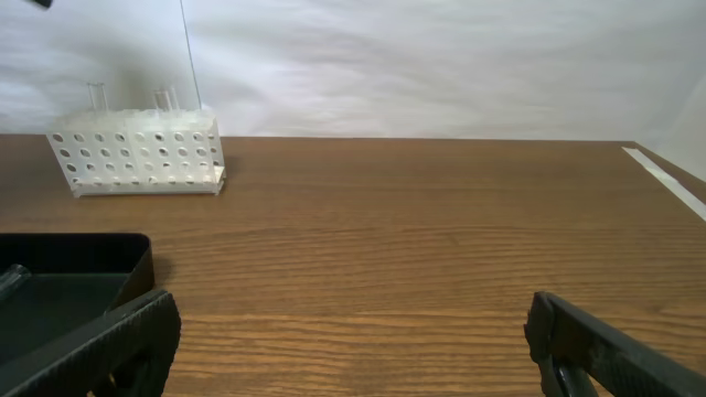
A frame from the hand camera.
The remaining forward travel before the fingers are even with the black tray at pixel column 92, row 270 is 19 centimetres.
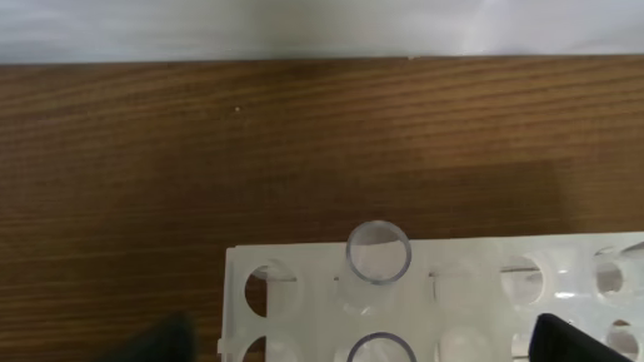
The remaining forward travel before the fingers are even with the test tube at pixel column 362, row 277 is 4 centimetres.
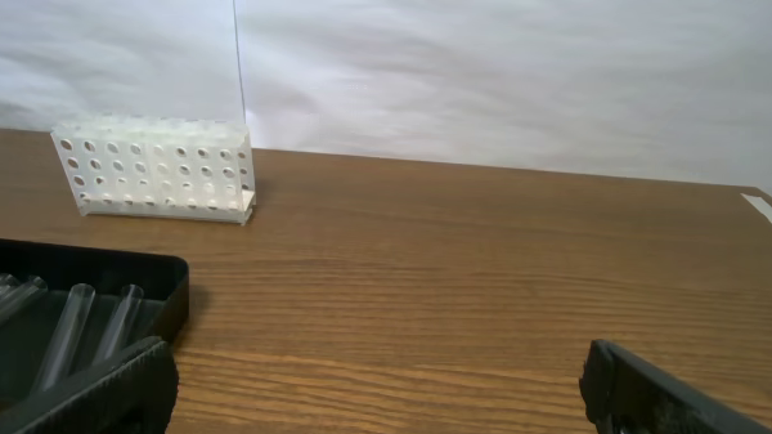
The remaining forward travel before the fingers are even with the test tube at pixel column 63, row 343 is 15 centimetres.
